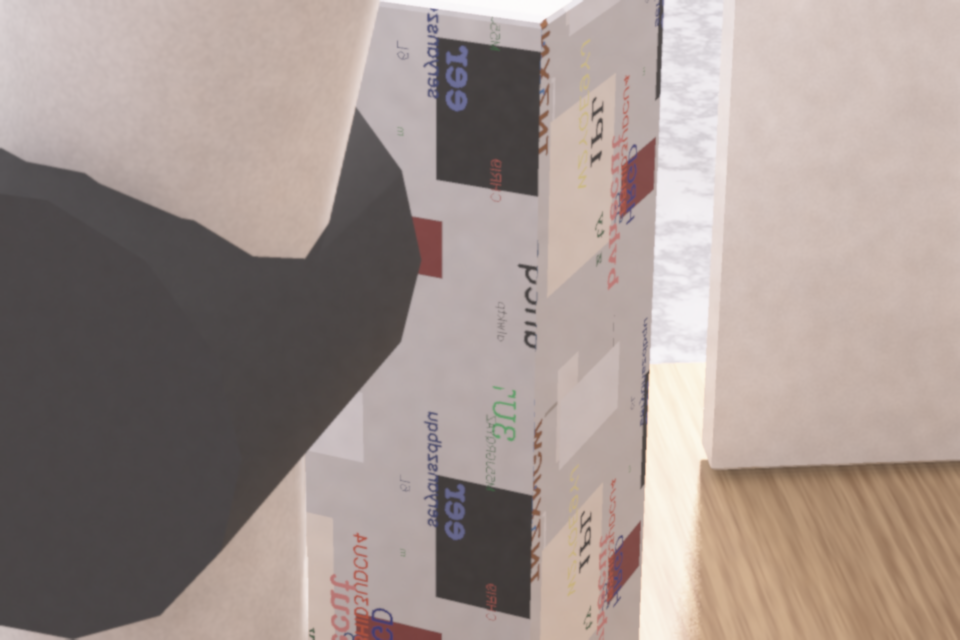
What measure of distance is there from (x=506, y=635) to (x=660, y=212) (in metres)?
2.304

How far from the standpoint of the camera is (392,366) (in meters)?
0.457

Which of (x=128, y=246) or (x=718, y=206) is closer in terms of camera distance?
(x=128, y=246)

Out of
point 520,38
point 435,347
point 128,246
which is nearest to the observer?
point 128,246

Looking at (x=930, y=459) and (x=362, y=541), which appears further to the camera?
(x=930, y=459)

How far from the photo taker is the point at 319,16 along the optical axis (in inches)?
11.52

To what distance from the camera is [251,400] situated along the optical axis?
297 millimetres

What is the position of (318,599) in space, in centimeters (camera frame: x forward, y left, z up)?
(48.5, 3.2, -5.6)

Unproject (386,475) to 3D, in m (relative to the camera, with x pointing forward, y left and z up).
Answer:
(0.467, 0.018, -0.030)

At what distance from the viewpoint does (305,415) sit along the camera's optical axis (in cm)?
31.7

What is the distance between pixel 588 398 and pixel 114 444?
188mm

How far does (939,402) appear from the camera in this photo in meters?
0.619

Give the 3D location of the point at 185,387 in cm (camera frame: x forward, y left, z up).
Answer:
(29.2, 3.5, -0.8)

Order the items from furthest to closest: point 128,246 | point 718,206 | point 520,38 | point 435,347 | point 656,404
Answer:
point 656,404, point 718,206, point 435,347, point 520,38, point 128,246

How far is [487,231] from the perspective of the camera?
43.8cm

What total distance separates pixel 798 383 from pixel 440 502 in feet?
0.570

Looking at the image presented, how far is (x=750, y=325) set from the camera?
605mm

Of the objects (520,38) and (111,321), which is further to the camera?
(520,38)

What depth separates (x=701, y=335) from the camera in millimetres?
2446

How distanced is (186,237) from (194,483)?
0.030m

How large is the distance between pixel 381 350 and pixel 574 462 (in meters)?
0.132

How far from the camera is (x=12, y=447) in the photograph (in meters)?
0.303
